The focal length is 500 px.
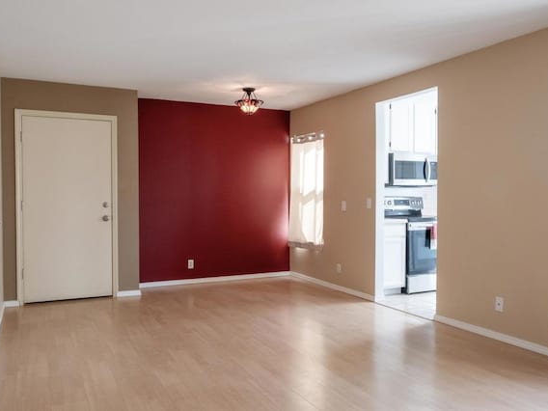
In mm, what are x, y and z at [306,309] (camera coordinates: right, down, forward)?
(338, 1085, 5234)

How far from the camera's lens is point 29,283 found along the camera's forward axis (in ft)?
17.7

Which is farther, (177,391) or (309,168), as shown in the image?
(309,168)

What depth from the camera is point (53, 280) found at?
5477 millimetres

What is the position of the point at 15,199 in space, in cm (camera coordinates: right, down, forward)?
(-275, -7, 529)

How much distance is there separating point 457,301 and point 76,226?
406 cm

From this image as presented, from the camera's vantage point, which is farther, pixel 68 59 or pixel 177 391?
pixel 68 59

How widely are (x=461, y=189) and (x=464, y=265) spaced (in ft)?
2.22

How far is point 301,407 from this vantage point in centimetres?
281

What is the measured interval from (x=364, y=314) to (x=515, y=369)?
1.78m

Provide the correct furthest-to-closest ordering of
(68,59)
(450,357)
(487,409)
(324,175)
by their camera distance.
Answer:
(324,175) > (68,59) > (450,357) > (487,409)

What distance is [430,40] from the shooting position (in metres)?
3.97

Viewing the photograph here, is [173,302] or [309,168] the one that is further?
[309,168]

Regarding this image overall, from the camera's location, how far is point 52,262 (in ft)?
17.9

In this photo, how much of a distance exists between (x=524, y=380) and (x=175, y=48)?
3590mm

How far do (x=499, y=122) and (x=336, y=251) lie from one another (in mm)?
2751

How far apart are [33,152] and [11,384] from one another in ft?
9.67

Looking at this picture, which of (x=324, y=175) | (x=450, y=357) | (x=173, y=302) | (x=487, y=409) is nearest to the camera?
(x=487, y=409)

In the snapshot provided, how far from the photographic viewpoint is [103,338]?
4.16m

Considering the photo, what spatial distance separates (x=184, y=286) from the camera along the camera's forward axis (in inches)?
256

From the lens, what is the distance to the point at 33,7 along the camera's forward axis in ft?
10.8

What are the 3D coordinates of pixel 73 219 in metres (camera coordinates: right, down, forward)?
(-2.24, 0.16, 5.56)

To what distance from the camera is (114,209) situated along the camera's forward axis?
5752 millimetres
